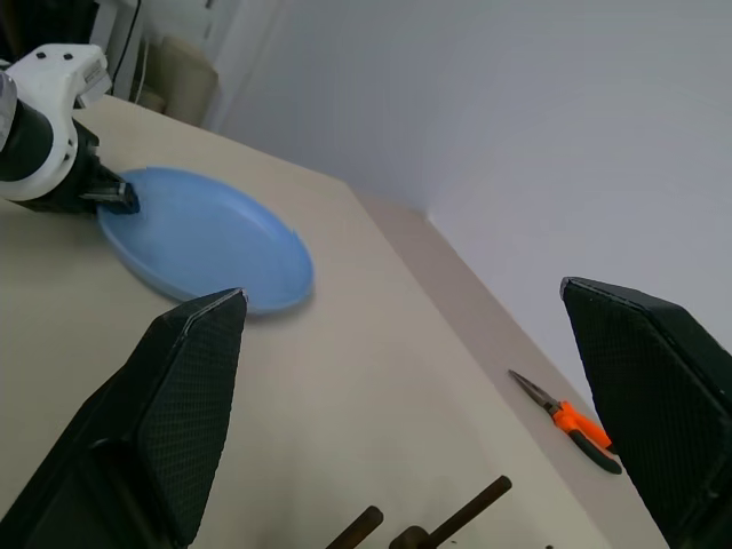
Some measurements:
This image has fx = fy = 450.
Operator: If I'm looking through this camera, how far away is pixel column 675, row 530?
[1] 6.6 centimetres
[2] 3.7 centimetres
Robot: 1
Operator: depth of pixel column 154, row 262
[1] 34.2 centimetres
[2] 20.7 centimetres
Robot: 1
Operator: Check whether the distance from the camera to pixel column 160, row 244 exceeds 18 centimetres.
[1] No
[2] Yes
Robot: 2
Operator: How much further from the camera does pixel column 141, row 312 appear to be than pixel column 349, row 533?
[1] 2.8 centimetres
[2] 6.0 centimetres
Robot: 2
